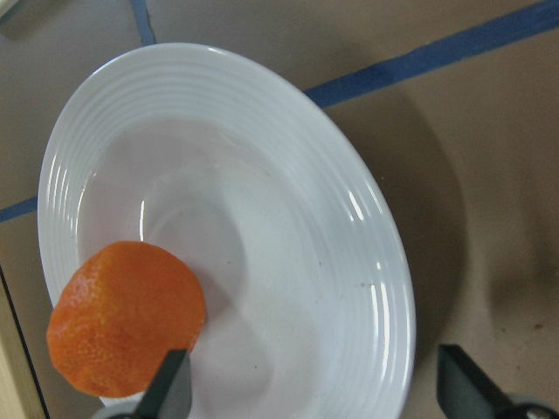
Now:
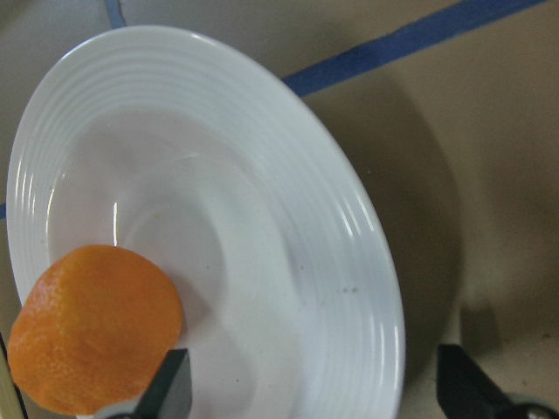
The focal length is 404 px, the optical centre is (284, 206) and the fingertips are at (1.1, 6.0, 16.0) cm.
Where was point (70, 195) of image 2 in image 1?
[99, 194]
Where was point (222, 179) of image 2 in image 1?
[244, 180]
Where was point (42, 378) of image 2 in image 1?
[83, 363]
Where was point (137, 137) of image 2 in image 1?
[165, 141]
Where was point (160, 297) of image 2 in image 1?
[186, 289]
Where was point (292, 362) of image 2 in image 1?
[308, 350]
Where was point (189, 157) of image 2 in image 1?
[214, 159]
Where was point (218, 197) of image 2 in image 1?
[241, 197]
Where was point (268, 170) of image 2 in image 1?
[290, 172]
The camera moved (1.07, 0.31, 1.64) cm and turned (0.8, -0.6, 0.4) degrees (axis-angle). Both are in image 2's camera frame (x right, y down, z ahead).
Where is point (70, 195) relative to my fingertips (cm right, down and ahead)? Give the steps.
Same point in image 1: (99, 194)
Lens distortion: small
Corrected for the turn = (99, 194) rotated by (-0.8, 0.6, -0.4) degrees = (104, 201)
Shift in x = 104 - 70 = 34 px
Pixels from centre = 104 - 284 = -180 px
Depth = (focal length · move right - pixels from centre · move ahead) / shift = (404 · 1.07 - (-180) · 1.64) / 34 = (432.28 - (-295.2)) / 34 = 727.48 / 34 = 21.4 cm
Right of the camera = (x - centre x) · depth / focal length = (70 - 284) · 21.4 / 404 = -11.3 cm
Down from the camera = (y - centre y) · depth / focal length = (195 - 206) · 21.4 / 404 = -0.6 cm
Offset = (right, down, depth) - fingertips = (-11.3, -0.6, 21.4) - (1.1, 6.0, 16.0) = (-12.4, -6.6, 5.4) cm
Would closing now pinch that exact spot? no
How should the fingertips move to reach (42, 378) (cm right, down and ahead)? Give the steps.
Same point in image 1: (83, 363)
Lens distortion: small
Corrected for the turn = (83, 363) rotated by (-0.8, 0.6, -0.4) degrees = (88, 370)
Shift in x = 88 - 42 = 46 px
Pixels from centre = 88 - 284 = -196 px
Depth = (focal length · move right - pixels from centre · move ahead) / shift = (404 · 1.07 - (-196) · 1.64) / 46 = (432.28 - (-321.44)) / 46 = 753.72 / 46 = 16.4 cm
Right of the camera = (x - centre x) · depth / focal length = (42 - 284) · 16.4 / 404 = -9.8 cm
Down from the camera = (y - centre y) · depth / focal length = (378 - 206) · 16.4 / 404 = 7.0 cm
Offset = (right, down, depth) - fingertips = (-9.8, 7.0, 16.4) - (1.1, 6.0, 16.0) = (-10.9, 1.0, 0.4) cm
Would closing now pinch that exact spot? no
